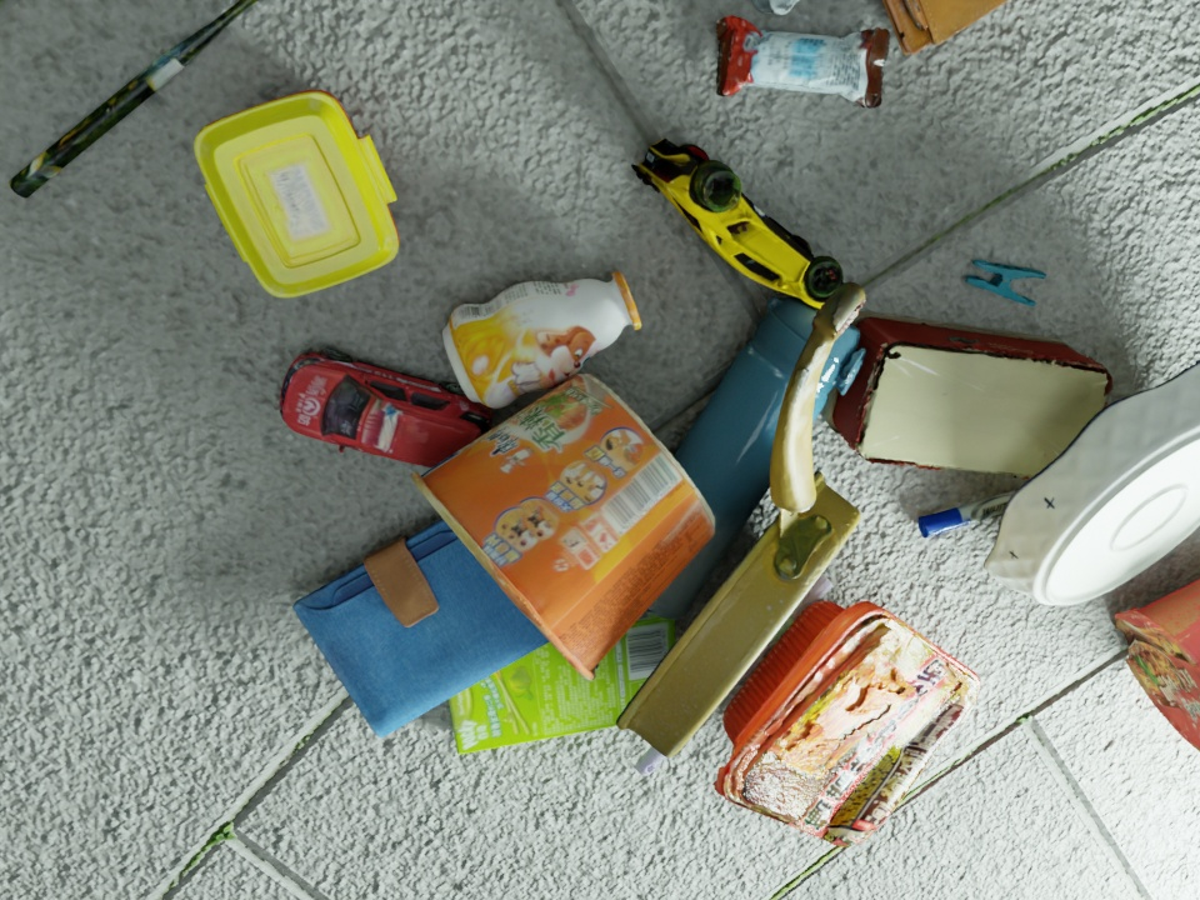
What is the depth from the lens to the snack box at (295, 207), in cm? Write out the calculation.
Edge pixels: (265, 102), (340, 284)
Physical size parallel to the image plane ≈ 10.0 cm
Size in pixels = √((340 - 265)² + (284 - 102)²) = 197 px
Focal length ≈ 1150 px
Depth = focal length · physical size / size in pixels = 1150 · 10.0 / 197 = 58.4 cm
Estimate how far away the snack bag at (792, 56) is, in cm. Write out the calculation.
Edge pixels: (719, 55), (883, 68)
Physical size parallel to the image plane ≈ 9.3 cm
Size in pixels = √((883 - 719)² + (68 - 55)²) = 165 px
Depth = focal length · physical size / size in pixels = 1150 · 9.3 / 165 = 64.8 cm
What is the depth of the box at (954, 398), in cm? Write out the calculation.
Edge pixels: (852, 382), (1094, 416)
Physical size parallel to the image plane ≈ 15.8 cm
Size in pixels = √((1094 - 852)² + (416 - 382)²) = 244 px
Depth = focal length · physical size / size in pixels = 1150 · 15.8 / 244 = 74.5 cm
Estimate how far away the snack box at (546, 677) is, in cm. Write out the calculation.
Edge pixels: (450, 710), (673, 644)
Physical size parallel to the image plane ≈ 15.9 cm
Size in pixels = √((673 - 450)² + (710 - 644)²) = 233 px
Depth = focal length · physical size / size in pixels = 1150 · 15.9 / 233 = 78.5 cm
